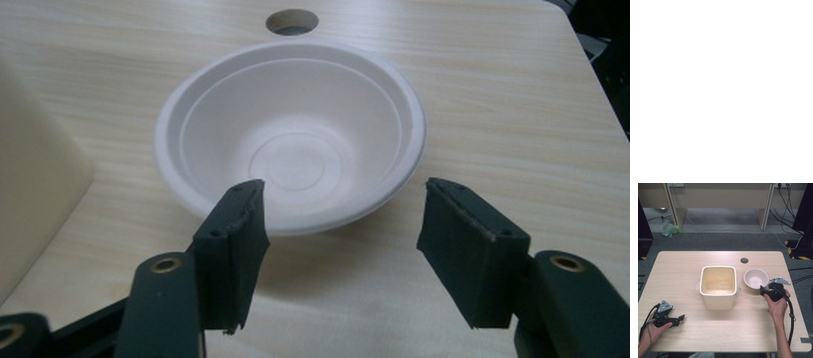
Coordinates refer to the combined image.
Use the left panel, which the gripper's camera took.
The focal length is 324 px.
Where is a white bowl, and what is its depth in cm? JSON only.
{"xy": [293, 134], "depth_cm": 21.6}
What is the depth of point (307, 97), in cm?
21.8
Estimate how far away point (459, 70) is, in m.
0.26
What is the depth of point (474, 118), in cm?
22.4
